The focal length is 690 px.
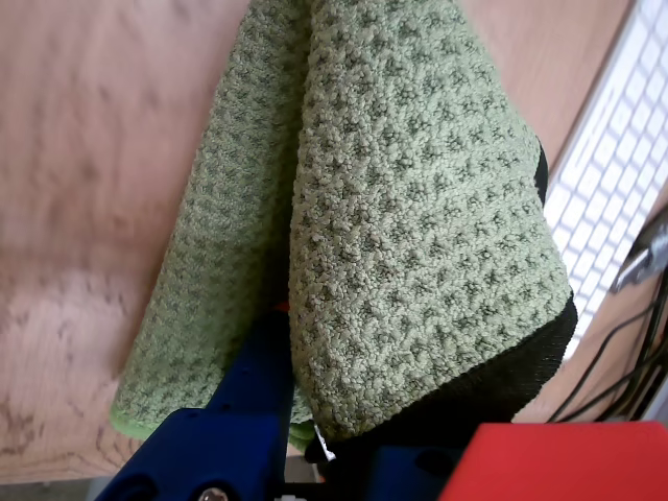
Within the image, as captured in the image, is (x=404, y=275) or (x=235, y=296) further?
(x=235, y=296)

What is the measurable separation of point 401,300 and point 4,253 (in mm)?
90

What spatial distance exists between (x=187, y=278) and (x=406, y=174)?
60mm

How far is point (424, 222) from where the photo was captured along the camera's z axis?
0.101 m

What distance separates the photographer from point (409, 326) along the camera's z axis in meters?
0.102

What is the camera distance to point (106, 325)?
6.42 inches

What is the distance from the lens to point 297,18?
0.395ft

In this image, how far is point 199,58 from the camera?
135mm

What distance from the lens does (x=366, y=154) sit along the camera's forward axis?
10.3 centimetres

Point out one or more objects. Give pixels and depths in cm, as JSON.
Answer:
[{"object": "cloth", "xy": [418, 209], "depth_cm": 10.1}]

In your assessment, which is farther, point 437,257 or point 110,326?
point 110,326

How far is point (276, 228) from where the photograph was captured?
0.137 m

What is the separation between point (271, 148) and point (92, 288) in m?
0.059

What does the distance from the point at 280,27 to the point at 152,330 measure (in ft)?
0.230

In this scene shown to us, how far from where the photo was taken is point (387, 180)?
0.102 m

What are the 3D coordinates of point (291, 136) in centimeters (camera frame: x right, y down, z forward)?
(-1.2, -2.1, 12.8)

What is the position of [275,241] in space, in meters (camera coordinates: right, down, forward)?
(-0.017, -0.001, 0.138)
